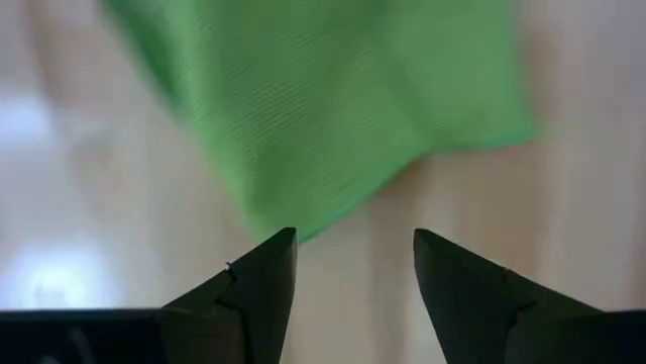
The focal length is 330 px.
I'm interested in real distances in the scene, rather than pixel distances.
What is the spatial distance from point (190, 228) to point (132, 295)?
6.4cm

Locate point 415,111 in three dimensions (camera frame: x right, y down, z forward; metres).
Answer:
(0.041, -0.033, 0.150)

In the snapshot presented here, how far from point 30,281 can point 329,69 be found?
232mm

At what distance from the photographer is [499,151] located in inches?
6.15

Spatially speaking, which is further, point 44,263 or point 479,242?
point 44,263

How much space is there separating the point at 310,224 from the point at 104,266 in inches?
5.58

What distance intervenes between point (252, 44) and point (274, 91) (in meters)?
0.020

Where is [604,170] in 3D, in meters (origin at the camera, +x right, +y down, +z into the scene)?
(0.131, -0.007, 0.152)

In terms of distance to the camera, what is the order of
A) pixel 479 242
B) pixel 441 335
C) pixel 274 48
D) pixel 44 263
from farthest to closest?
pixel 44 263 > pixel 479 242 > pixel 274 48 > pixel 441 335

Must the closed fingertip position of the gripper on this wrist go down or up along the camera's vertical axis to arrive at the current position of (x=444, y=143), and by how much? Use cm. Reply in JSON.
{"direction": "up", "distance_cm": 3.8}

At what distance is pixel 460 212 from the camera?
165mm

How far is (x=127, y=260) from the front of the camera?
196 millimetres

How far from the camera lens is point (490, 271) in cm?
7.3

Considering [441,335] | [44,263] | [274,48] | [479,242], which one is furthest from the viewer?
[44,263]

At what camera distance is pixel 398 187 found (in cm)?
16.6

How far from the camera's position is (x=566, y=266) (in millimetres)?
166

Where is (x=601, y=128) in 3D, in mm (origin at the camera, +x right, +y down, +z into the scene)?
(126, -26, 148)

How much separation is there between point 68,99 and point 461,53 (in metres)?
0.204

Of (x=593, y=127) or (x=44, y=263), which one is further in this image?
(x=44, y=263)

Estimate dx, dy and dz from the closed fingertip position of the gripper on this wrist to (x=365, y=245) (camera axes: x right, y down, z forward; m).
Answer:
(0.011, 0.013, 0.066)

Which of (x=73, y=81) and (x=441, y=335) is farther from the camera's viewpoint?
(x=73, y=81)

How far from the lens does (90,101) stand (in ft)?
0.572

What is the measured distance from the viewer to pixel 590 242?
16.1 centimetres

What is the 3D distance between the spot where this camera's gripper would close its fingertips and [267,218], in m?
0.052

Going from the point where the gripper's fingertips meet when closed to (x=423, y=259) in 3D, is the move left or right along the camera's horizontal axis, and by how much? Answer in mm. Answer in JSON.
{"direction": "right", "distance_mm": 19}

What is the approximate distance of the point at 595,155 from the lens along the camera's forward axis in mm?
151
